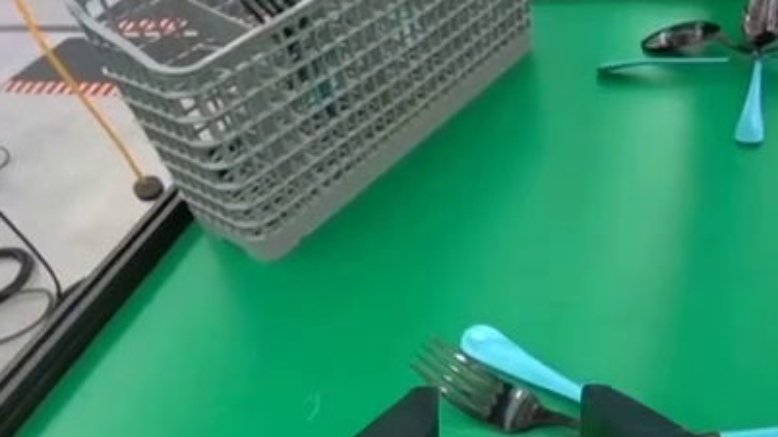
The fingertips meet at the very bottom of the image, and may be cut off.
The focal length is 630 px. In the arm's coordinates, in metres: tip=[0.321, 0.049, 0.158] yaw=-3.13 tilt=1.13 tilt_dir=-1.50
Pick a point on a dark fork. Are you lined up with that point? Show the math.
Dark fork: pixel (488, 399)
Where the gripper would land if lowered vertically: below the picture
Gap right in the picture: about -0.020 m
Gap up in the picture: about 0.119 m
Picture right, in the arm's axes = (cos(yaw), sin(yaw)) = (cos(-3.13), sin(-3.13)) = (-1.000, -0.012)
Picture up, in the arm's axes = (-sin(yaw), cos(yaw)) = (0.012, -1.000)
Move = gap right * picture right + gap up * picture up = -0.020 * (-1.000, -0.012) + 0.119 * (0.012, -1.000) = (0.021, -0.119) m
Goal = tip + move = (0.321, 0.049) + (0.021, -0.119) = (0.342, -0.070) m
Length of the move = sqrt(0.021^2 + (-0.119)^2) = 0.121 m
Lined up (within 0.02 m)? 0.121 >= 0.02, so no
